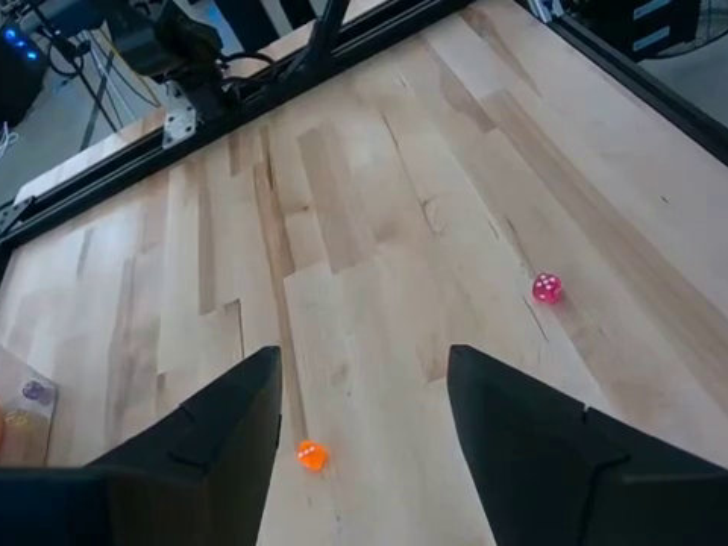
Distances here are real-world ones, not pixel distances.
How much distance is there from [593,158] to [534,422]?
360mm

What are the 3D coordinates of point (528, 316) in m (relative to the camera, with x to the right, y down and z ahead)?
(0.105, 0.028, 0.326)

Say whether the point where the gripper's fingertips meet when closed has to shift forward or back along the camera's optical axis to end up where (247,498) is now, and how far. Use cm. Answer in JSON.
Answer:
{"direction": "back", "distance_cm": 3.5}

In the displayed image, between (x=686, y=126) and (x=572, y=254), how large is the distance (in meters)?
0.132

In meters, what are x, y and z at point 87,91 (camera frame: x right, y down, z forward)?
(-2.261, -1.482, 3.822)

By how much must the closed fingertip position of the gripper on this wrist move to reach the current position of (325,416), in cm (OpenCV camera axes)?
(-2.8, 7.8, 22.4)

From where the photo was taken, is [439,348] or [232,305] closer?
[439,348]

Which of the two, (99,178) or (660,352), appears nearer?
(660,352)

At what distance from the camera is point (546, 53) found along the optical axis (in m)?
0.479

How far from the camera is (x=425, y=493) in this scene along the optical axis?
0.926 ft

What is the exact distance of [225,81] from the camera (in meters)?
0.603

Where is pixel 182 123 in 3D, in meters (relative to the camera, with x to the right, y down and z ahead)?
(-0.240, -0.198, 0.632)

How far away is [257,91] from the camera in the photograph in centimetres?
61.2

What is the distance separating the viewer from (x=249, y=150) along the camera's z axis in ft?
1.887

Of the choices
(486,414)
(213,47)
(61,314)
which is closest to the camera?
(486,414)

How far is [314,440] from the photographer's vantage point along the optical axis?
0.325 metres

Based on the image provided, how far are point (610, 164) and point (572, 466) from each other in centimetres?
36.0

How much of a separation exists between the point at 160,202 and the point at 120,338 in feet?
0.635

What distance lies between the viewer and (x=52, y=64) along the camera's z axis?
4463 mm

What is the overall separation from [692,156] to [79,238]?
25.38 inches

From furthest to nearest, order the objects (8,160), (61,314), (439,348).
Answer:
1. (8,160)
2. (61,314)
3. (439,348)

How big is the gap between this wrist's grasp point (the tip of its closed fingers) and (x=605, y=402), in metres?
0.220

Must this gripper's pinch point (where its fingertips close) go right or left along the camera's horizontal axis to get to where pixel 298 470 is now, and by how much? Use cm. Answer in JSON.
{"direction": "left", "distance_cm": 4.4}

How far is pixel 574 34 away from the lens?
0.482 meters

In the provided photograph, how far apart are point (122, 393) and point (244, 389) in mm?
398

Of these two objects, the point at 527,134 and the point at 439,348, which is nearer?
the point at 439,348

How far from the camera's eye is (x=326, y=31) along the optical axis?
1.887ft
